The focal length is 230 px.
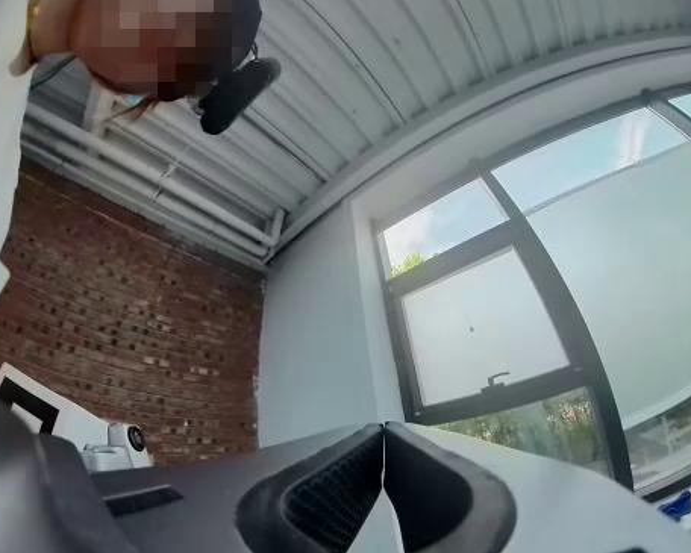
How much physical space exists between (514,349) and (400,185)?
1.40 meters

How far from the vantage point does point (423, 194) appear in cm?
175.1

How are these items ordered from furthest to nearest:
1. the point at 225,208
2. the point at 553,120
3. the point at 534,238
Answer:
the point at 225,208 > the point at 553,120 > the point at 534,238

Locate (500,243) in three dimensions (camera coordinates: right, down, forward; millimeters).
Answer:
(872, -214, 1120)

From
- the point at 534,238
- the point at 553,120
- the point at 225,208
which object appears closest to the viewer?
the point at 534,238

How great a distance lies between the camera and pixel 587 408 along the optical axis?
561 millimetres

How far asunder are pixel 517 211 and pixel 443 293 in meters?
0.67

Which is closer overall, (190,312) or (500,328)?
(500,328)

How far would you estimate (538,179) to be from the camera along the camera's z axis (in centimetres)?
117.7

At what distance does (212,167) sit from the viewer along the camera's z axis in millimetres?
1803

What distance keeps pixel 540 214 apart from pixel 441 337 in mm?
979

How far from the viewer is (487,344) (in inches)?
39.00

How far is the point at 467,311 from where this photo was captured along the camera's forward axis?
1.15 metres

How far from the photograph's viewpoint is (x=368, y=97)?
1.47 metres

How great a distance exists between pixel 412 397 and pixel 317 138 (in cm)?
194.0

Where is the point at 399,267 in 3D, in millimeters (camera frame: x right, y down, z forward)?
(395, -72, 1665)

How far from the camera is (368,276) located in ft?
4.79

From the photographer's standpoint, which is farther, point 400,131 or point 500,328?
point 400,131

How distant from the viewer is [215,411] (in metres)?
1.33

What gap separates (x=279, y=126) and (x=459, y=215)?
1492mm

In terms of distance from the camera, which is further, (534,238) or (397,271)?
(397,271)

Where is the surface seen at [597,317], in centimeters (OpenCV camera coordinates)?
(116.4, 15.4, 66.7)

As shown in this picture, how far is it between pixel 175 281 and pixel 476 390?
2094 millimetres
